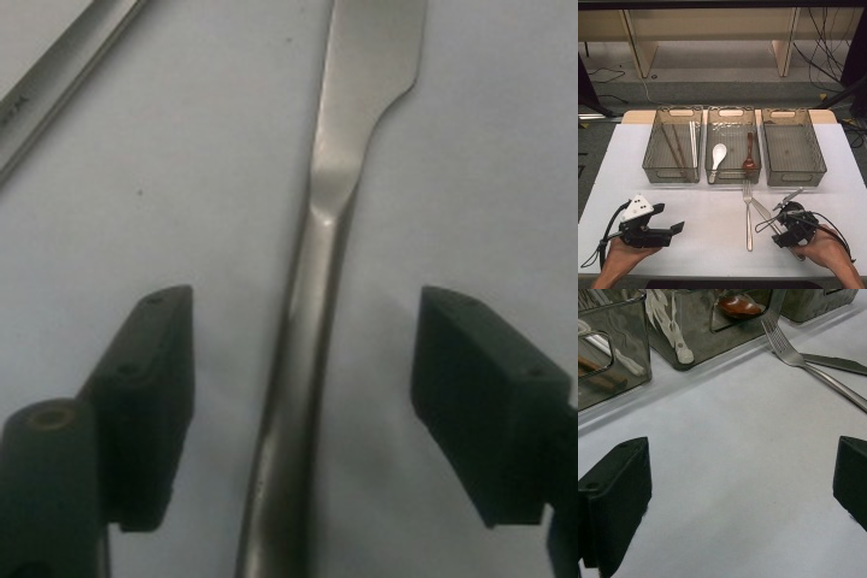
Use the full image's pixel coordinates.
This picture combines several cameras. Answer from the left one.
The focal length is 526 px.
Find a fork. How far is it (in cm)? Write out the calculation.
Position in the image: (18, 129)
Opposite edges: (7, 93), (45, 126)
Apparent size = √((45 - 7)² + (126 - 93)²) = 50 px
Real size ≈ 1.2 cm
Distance from the camera = focal length × real size / apparent size = 526 × 1.2 / 50 = 12.6 cm
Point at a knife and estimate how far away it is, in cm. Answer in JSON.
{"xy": [314, 299], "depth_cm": 11.7}
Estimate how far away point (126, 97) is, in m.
0.121
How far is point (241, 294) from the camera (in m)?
0.118
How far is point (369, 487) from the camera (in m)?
0.115
